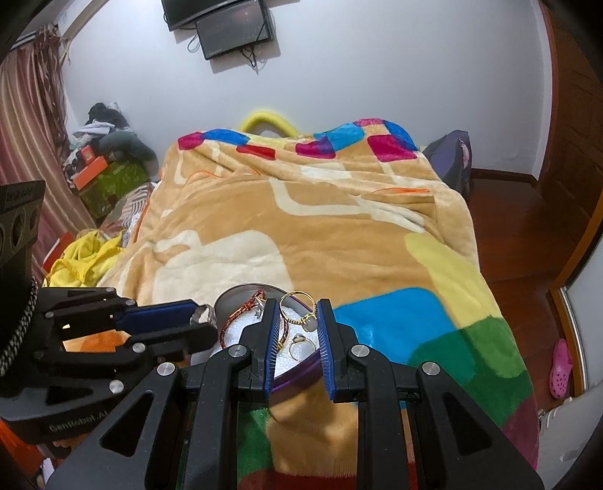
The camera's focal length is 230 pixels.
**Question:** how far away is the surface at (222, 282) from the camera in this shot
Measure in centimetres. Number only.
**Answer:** 24.2

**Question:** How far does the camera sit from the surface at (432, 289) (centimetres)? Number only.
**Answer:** 18.1

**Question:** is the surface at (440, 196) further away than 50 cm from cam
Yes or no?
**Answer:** No

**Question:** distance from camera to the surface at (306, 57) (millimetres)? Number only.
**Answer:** 919

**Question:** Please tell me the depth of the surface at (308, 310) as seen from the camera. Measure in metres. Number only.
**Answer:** 0.171

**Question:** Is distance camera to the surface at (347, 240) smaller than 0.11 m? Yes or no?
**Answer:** No

